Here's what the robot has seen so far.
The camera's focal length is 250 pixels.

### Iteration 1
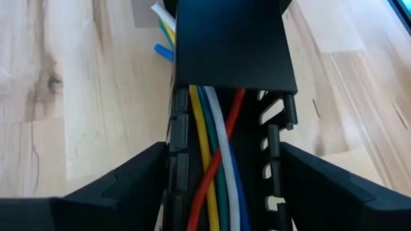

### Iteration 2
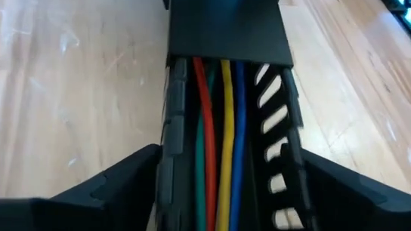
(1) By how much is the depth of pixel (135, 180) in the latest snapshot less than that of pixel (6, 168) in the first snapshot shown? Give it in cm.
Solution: 3.4 cm
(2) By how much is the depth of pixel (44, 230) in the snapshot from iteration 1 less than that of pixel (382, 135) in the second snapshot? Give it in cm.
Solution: 13.1 cm

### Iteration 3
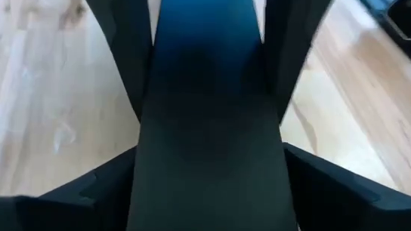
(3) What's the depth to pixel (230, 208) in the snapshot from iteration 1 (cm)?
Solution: 10.5 cm

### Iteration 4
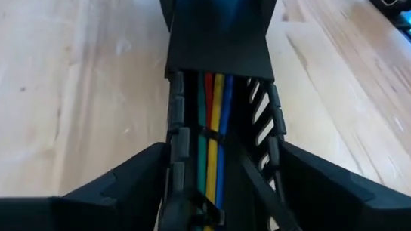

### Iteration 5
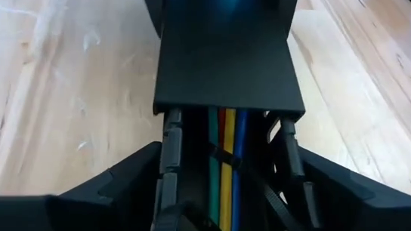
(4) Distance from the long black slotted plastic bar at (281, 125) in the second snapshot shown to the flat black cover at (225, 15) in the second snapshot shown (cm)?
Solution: 5.3 cm
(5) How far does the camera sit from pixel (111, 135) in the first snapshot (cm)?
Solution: 12.5 cm
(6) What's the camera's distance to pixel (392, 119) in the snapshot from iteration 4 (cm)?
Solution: 19.1 cm
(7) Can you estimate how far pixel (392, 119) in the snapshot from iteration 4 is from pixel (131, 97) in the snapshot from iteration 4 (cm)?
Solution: 19.2 cm
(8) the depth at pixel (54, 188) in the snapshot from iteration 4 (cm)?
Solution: 10.9 cm
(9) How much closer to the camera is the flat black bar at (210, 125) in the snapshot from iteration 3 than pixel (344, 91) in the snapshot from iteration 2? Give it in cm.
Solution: 9.1 cm
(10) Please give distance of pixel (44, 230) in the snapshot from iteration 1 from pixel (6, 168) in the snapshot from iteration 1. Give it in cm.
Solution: 10.0 cm
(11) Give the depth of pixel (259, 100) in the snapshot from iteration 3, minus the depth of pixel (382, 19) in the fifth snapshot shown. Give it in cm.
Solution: -12.5 cm
